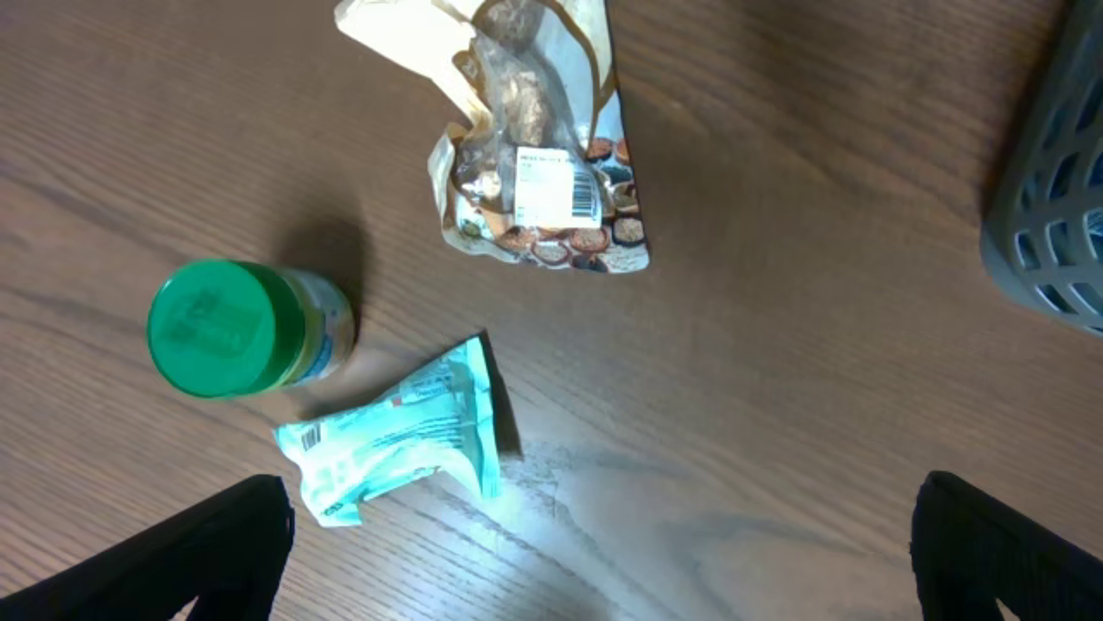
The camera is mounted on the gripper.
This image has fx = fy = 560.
<question>quick one: x, y, z of the green-lidded jar from the camera in millimetres? axes x right, y up, z backward.</question>
<answer>-140, -8, -255</answer>
<question>Write the position of the green packet relative to the camera as x, y, z, in millimetres, using the axes x right, y up, z backward.</question>
<answer>-89, -69, -286</answer>
